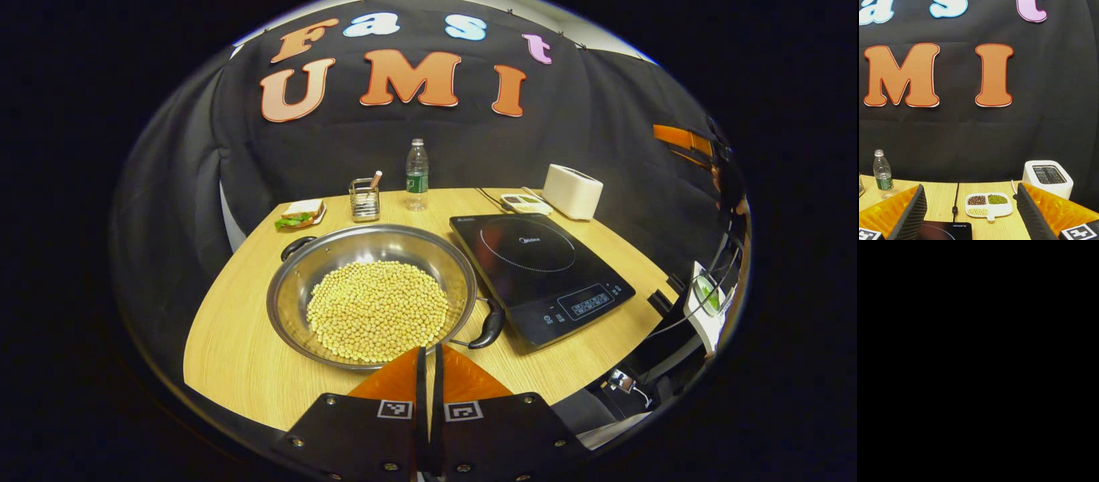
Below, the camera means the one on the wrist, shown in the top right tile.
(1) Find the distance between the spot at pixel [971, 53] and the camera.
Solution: 74.9 cm
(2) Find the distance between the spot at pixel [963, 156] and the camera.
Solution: 81.2 cm
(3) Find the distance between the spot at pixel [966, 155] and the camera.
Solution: 81.1 cm
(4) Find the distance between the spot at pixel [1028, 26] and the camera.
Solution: 74.9 cm
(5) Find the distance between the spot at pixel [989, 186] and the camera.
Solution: 73.6 cm
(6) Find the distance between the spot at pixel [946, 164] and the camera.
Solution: 81.1 cm
